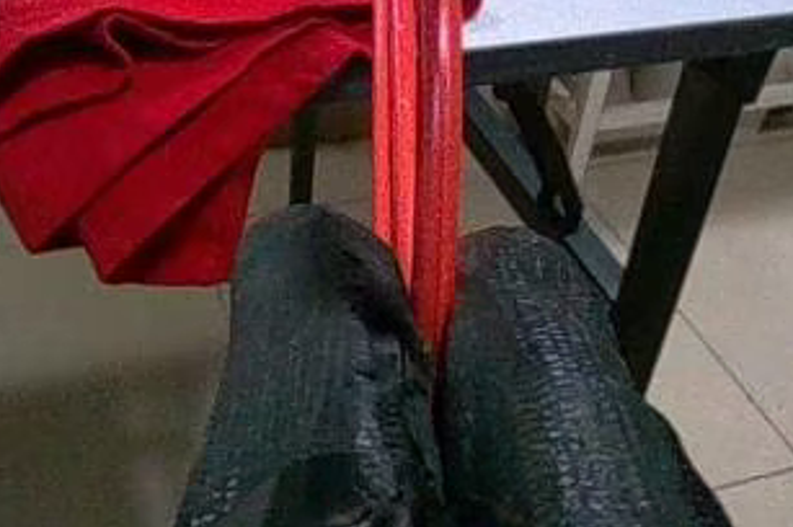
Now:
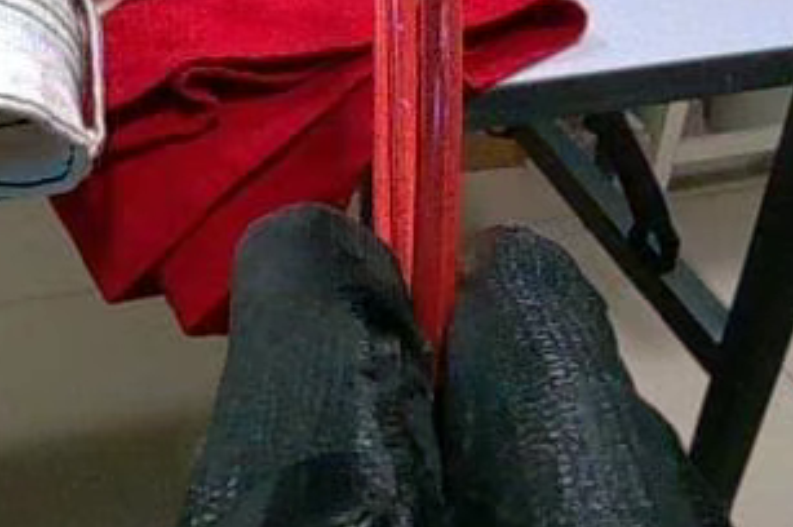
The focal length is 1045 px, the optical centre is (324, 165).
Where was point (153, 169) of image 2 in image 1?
[71, 126]
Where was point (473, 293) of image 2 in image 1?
on the gripper
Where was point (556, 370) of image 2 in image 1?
on the gripper
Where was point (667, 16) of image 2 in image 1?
out of view
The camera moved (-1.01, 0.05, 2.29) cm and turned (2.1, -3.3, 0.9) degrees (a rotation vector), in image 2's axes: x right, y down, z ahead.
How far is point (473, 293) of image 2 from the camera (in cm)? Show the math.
Same point in image 1: it moves with the camera, so can't triangulate
Depth ≈ 7.8 cm
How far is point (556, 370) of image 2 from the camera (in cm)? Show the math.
Same point in image 1: it moves with the camera, so can't triangulate
Depth ≈ 6.7 cm
